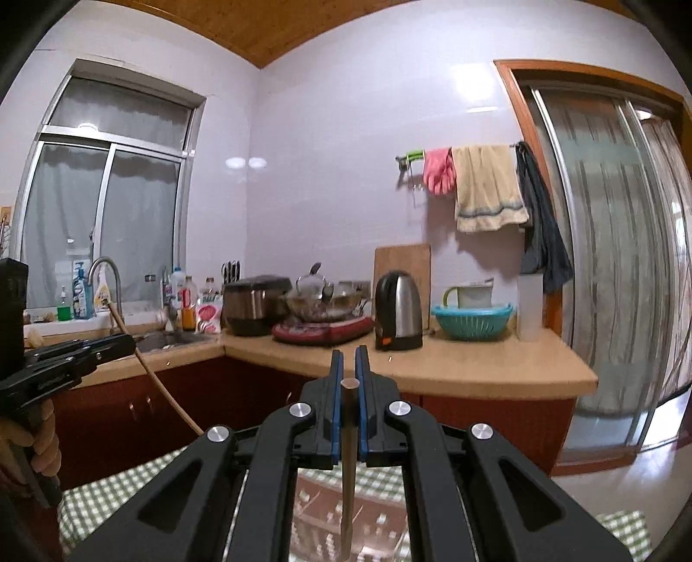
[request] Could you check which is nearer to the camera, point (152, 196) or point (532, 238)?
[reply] That would be point (532, 238).
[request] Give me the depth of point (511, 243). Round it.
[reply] Maybe 90cm.
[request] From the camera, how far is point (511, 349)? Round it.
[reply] I'd estimate 64cm.
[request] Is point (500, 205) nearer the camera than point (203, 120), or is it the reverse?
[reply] Point (500, 205) is closer to the camera.
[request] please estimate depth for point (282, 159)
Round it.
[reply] 147cm from the camera.
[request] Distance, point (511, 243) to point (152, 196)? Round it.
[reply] Looks like 194cm.
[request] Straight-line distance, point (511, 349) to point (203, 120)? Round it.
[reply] I get 202cm.
